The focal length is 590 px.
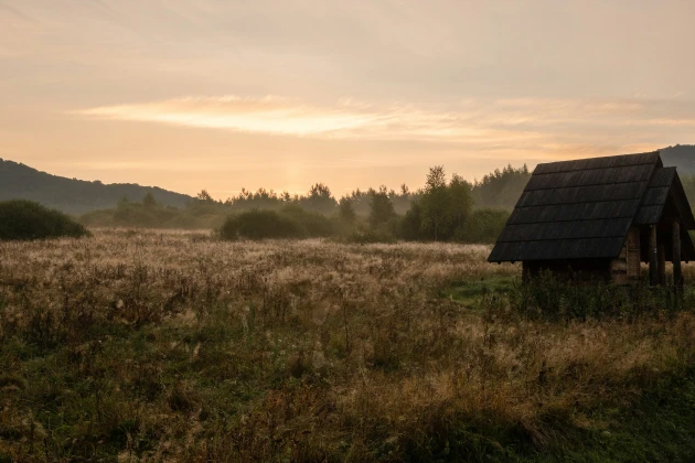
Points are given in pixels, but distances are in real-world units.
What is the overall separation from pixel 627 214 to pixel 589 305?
4.54 metres

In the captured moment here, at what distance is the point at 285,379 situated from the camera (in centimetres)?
910

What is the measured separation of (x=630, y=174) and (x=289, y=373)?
14.3m

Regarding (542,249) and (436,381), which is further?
(542,249)

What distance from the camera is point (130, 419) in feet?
24.0

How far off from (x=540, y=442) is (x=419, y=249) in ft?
105

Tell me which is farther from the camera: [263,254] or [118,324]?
[263,254]

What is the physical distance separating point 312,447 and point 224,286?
1024cm

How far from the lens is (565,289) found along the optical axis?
16162 millimetres

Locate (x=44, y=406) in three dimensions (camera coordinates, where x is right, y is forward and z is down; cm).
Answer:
(-396, 783, 229)

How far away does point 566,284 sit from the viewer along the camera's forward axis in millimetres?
17215

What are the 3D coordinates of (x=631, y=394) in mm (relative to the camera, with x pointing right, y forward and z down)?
(4515, 9298, 2585)

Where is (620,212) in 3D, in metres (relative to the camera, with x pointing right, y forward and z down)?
(8.37, 17.78, -0.59)

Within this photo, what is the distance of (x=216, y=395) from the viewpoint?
8.48 meters

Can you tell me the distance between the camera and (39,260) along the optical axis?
19.6 metres

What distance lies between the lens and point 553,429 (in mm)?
7881

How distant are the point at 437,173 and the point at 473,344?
2174 inches

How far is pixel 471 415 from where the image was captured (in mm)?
7643

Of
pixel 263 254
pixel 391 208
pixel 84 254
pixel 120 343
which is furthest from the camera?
pixel 391 208

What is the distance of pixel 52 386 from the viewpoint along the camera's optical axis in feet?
27.4

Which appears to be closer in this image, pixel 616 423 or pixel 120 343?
pixel 616 423

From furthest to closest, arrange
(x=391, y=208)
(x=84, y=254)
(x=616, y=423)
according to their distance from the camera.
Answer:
(x=391, y=208) > (x=84, y=254) > (x=616, y=423)

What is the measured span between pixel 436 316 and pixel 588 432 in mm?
6262
